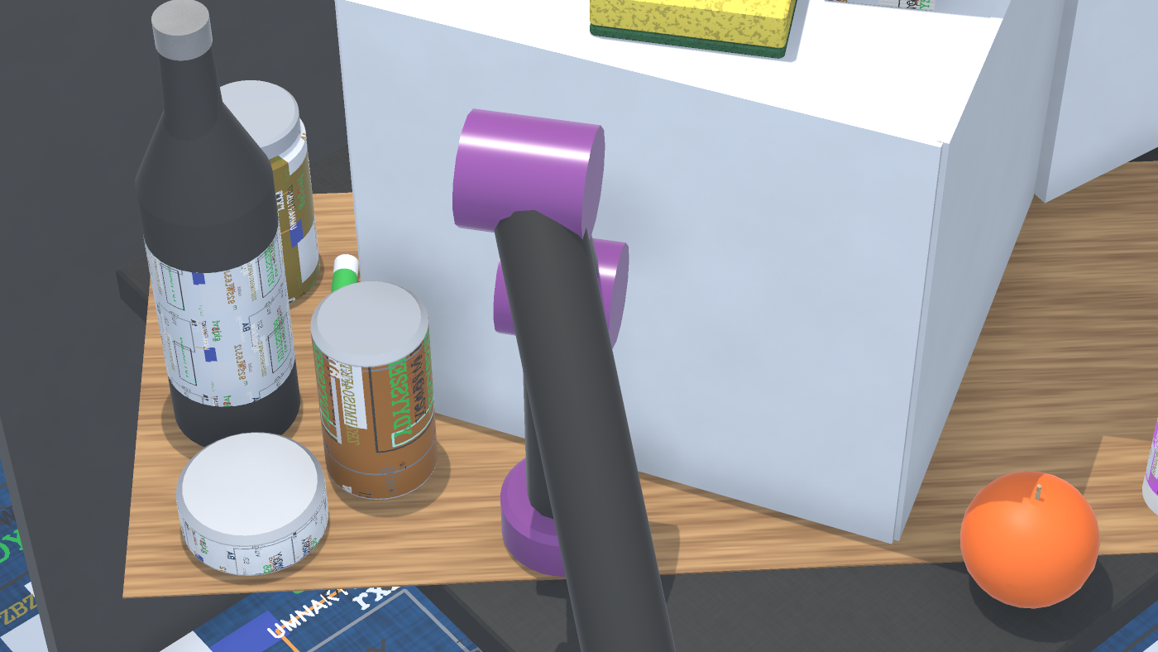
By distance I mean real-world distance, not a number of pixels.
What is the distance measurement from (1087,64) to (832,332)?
0.330 m

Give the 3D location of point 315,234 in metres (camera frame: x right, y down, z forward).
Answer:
(-0.164, -0.057, 1.654)

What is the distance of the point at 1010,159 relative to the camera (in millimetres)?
1560

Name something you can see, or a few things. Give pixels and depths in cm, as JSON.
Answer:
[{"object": "bottle", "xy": [213, 247], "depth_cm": 146.0}]

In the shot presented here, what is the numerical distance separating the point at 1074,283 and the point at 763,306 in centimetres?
32.2

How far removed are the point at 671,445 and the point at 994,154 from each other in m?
0.249

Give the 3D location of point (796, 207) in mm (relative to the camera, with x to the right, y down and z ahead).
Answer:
(112, -61, 1373)

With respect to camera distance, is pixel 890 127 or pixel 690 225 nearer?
pixel 890 127

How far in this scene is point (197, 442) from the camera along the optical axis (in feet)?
5.199

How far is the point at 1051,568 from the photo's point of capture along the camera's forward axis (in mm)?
1450

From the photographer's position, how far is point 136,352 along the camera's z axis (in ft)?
6.872

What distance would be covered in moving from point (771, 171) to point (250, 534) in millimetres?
368

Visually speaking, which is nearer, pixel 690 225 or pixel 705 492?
pixel 690 225

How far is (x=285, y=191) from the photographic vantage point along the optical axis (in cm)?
159.5

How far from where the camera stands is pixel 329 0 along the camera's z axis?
2014 mm

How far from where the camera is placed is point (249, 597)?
2384mm

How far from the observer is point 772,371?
57.71 inches

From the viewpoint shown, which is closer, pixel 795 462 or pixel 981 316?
pixel 795 462
